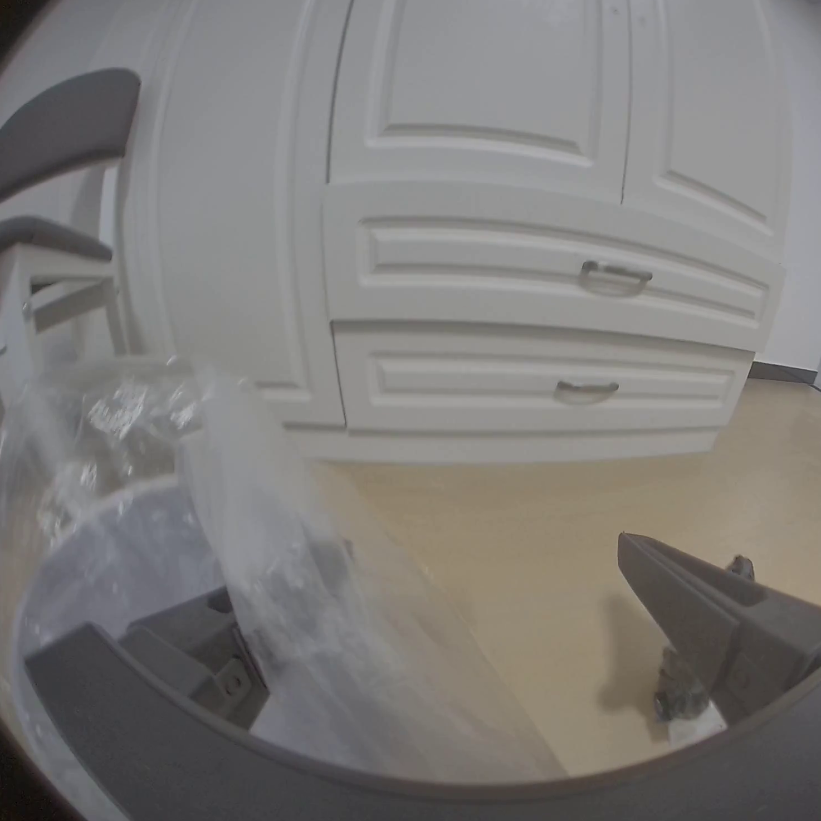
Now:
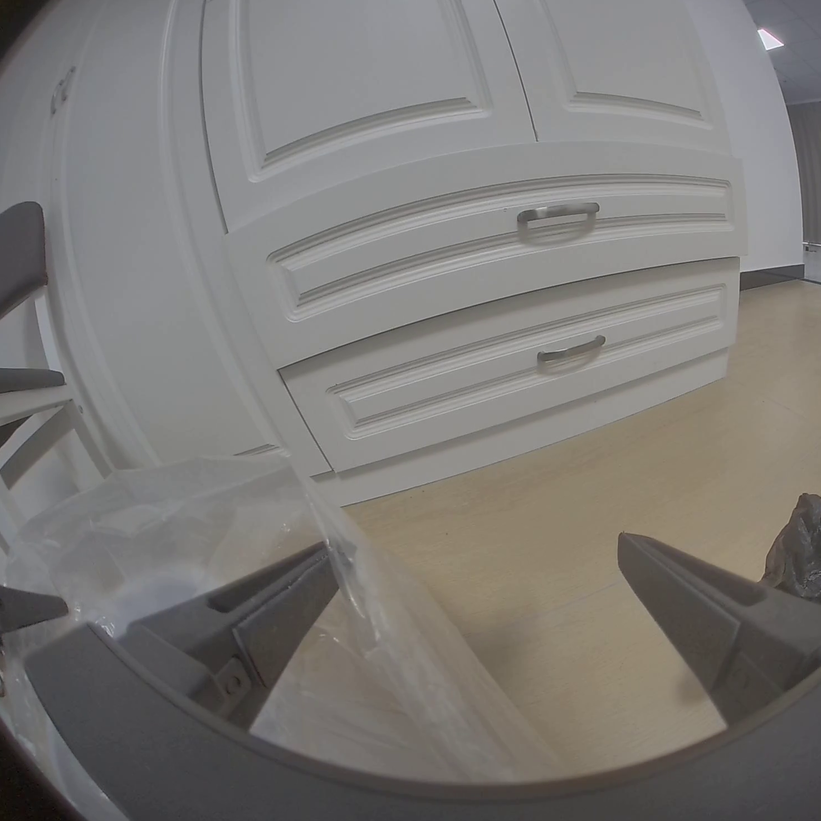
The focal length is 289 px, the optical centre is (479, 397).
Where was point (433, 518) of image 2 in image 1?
[423, 494]
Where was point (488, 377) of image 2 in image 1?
[511, 388]
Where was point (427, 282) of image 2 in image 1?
[490, 292]
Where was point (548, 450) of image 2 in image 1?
[538, 466]
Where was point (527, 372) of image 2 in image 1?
[544, 394]
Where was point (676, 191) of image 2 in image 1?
[719, 282]
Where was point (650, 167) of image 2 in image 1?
[705, 255]
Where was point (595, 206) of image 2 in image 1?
[649, 275]
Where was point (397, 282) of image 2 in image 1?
[465, 283]
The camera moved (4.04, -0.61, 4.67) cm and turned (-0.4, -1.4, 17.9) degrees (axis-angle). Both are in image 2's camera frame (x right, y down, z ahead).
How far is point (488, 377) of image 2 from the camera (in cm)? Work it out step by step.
Match in image 1: (511, 388)
Lens distortion: small
Corrected for the turn = (511, 388) rotated by (0.4, 1.4, -17.9) degrees = (513, 375)
Disparity in x = 513 - 488 = 25 px
Pixels from centre = 513 - 479 = 34 px
Depth = (focal length × move right - pixels from centre × move ahead) / disparity = (289 × 4.04 - 34 × 4.67) / 25 = (1167.56 - 158.78) / 25 = 1008.78 / 25 = 40.4 cm
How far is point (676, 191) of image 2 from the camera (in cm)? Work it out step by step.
Match in image 1: (719, 282)
Lens distortion: too large to triangulate
Depth by eye ≈ 31.6 cm
